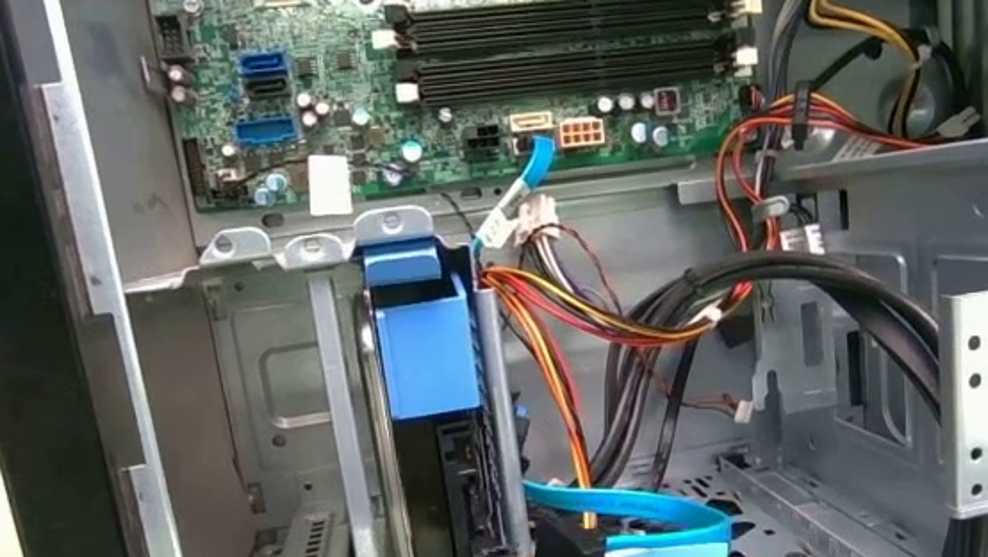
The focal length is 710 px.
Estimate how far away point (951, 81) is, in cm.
34.1
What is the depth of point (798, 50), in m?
0.331
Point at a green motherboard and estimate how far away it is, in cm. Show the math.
Position in the image: (405, 34)
Opposite edges: (159, 51), (733, 51)
Size in the image = 733 - 159 = 574 px
True size ≈ 23.7 cm
Depth = focal length · true size / size in the image = 710 · 23.7 / 574 = 29.3 cm
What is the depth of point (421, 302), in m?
0.170
